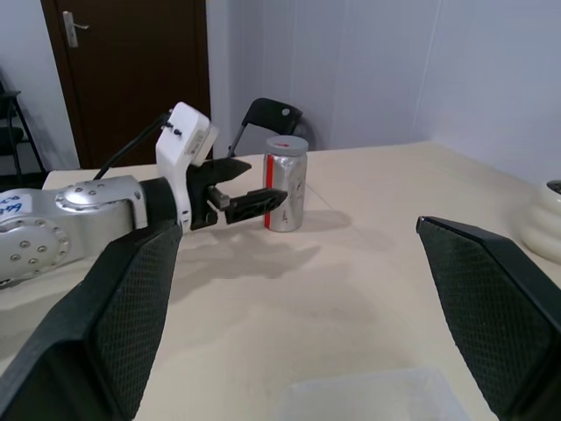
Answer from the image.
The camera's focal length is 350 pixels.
1. What's the distance from my viewpoint to the surface at [103, 298] (centimetres)?
6.0 centimeters
2. Which object has the greater depth, the surface at [223, 290] or the surface at [210, 349]?
The surface at [223, 290]
3. If you measured straight from the surface at [103, 298] to the surface at [223, 290] with a ruler, what would you get (centimetres)?
27.0 centimeters
4. What distance separates the surface at [265, 326] from the surface at [210, 349] (centimetres)?
4.8 centimeters
5. How much farther from the viewer is the surface at [365, 281] than the surface at [146, 321] (centimetres)?
26.9 centimeters
6. From where this photo was taken, how far away is the surface at [46, 297] (centimetres)?
29.3 centimeters
